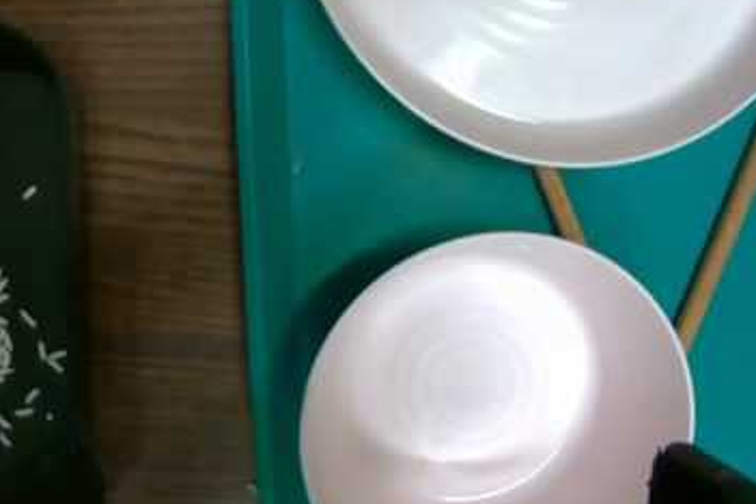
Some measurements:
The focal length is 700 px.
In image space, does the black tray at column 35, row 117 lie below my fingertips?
no
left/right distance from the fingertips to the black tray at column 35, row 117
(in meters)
0.112 left
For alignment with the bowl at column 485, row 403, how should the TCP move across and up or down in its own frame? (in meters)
0.038 right, then 0.095 down
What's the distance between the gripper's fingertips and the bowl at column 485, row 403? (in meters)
0.162
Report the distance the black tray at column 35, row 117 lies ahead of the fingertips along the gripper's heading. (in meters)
0.149
